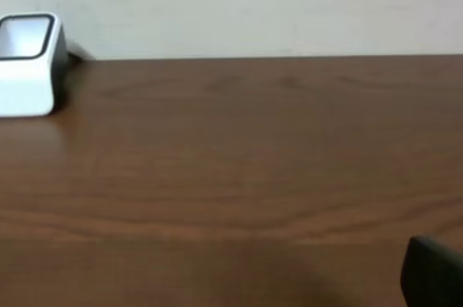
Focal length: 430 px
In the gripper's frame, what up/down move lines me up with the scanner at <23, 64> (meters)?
0.059 meters down
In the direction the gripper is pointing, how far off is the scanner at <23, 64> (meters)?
Approx. 0.383 meters
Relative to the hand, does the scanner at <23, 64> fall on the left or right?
Left
